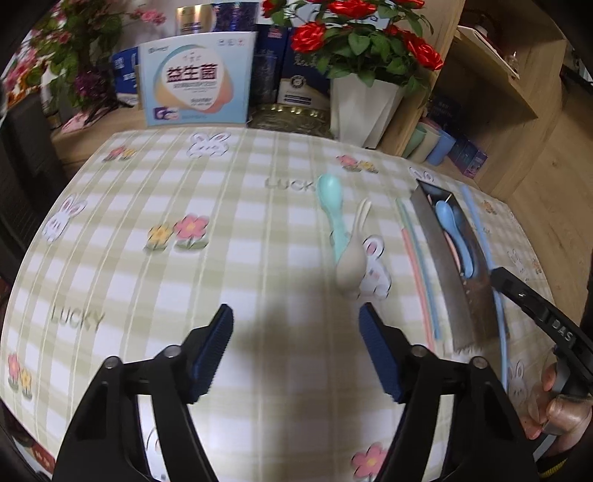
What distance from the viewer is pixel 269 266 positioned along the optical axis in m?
0.240

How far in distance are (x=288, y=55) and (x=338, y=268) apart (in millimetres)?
610

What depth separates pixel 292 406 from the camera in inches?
6.30

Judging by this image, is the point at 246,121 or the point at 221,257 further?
the point at 246,121

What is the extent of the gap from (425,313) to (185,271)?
0.278 meters

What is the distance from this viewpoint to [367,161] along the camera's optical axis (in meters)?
0.420

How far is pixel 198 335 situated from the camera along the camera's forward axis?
0.263 feet

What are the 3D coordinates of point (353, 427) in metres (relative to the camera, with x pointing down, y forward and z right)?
(0.163, 0.153, 0.053)

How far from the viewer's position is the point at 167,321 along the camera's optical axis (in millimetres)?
183

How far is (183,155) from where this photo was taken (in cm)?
33.4

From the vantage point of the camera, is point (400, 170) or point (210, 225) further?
point (400, 170)

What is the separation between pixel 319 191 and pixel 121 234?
27.2cm

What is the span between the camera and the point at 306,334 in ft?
0.666

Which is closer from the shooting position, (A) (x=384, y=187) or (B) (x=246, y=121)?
(A) (x=384, y=187)

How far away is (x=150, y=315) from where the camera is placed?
182 millimetres

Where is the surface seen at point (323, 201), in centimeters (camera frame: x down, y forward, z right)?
(-6.1, 30.4, 3.9)

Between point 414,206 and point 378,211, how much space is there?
3.27 inches

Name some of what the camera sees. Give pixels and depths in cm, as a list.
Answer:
- blue spoon [454, 233]: 31.9 cm
- beige spoon [352, 259]: 24.1 cm
- pink chopstick [416, 274]: 26.7 cm
- mint spoon [331, 207]: 29.7 cm
